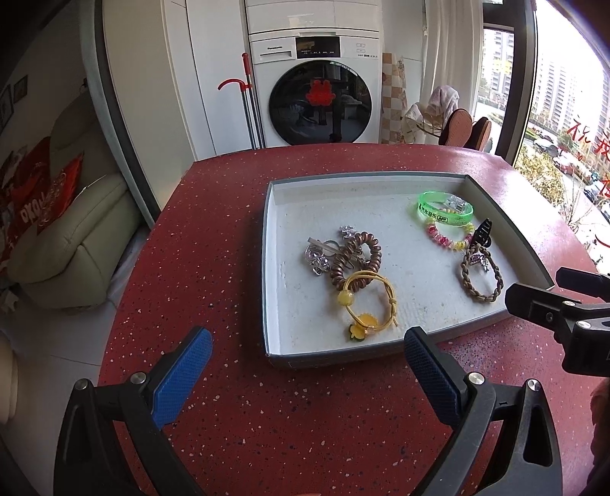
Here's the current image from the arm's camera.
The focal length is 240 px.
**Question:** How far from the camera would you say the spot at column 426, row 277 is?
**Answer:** Approx. 20.5 cm.

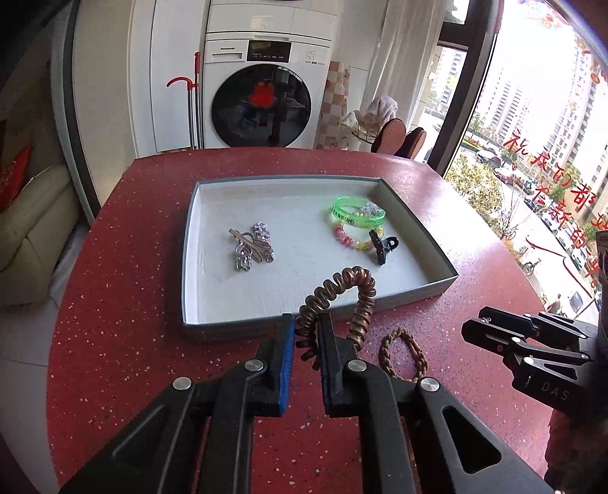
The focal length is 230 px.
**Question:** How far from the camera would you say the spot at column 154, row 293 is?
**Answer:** Approx. 20.5 cm.

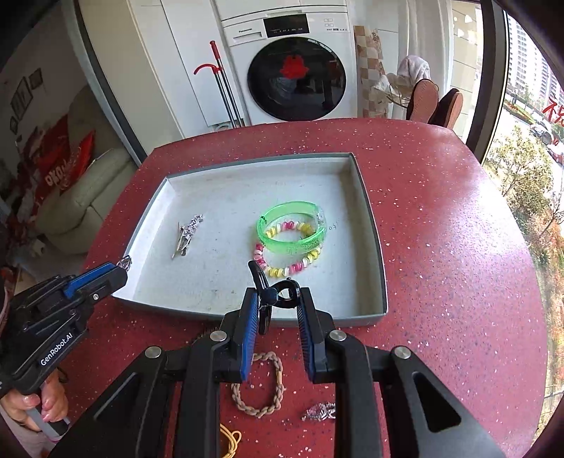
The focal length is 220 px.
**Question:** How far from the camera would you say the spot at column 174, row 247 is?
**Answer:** Approx. 26.4 cm.

